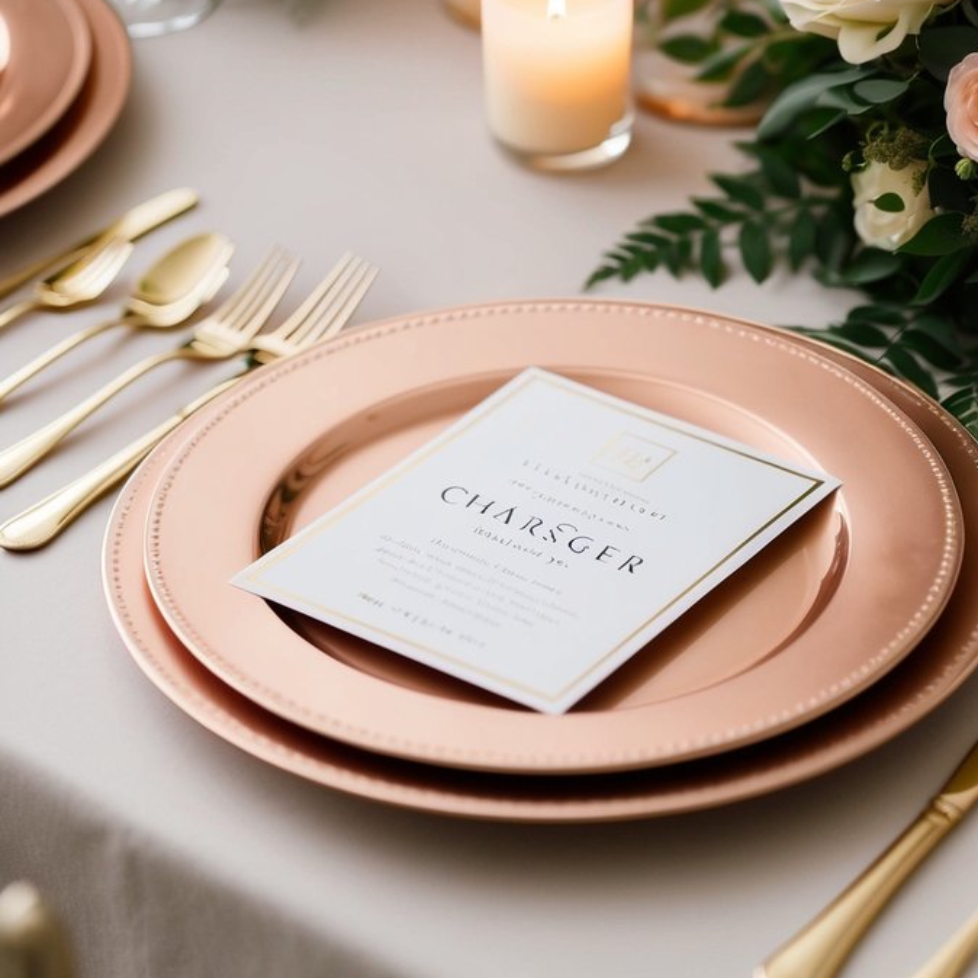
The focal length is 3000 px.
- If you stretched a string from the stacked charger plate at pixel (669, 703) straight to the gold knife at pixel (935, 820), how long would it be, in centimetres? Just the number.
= 9.8
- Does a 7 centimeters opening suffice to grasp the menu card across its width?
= no
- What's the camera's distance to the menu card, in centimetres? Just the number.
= 110.6
